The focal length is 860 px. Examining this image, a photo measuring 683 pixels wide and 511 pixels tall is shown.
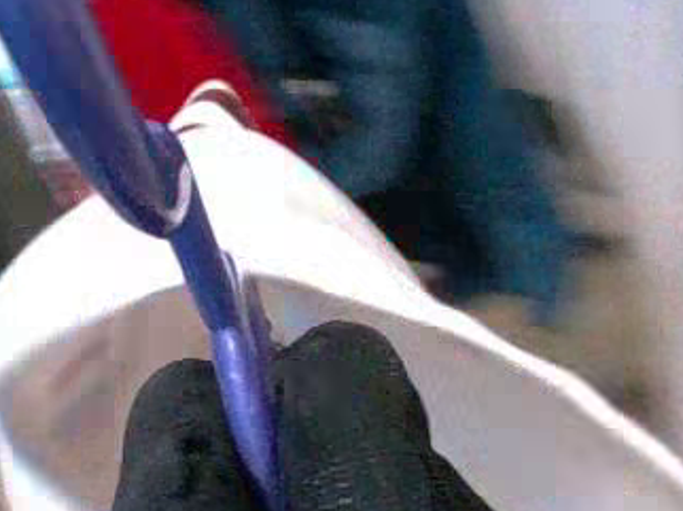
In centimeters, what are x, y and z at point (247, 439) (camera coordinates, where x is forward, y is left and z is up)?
(7.3, 0.8, -1.6)

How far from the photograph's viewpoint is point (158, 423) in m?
0.07

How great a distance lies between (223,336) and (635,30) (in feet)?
2.01

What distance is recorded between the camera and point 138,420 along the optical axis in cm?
7.7

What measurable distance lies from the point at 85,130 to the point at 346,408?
1.21 inches

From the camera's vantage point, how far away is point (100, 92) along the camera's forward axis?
0.196 feet

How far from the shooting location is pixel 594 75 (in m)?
0.66

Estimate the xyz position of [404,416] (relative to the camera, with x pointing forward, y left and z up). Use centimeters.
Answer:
(7.2, -0.5, -1.4)

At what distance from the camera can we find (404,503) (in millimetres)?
62

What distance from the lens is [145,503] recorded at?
6.5 centimetres

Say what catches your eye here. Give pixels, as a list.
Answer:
- blue hanger (58, 54)

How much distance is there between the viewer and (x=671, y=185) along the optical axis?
0.66 meters

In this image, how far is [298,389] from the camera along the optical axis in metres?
0.07

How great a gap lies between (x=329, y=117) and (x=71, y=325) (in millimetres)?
463
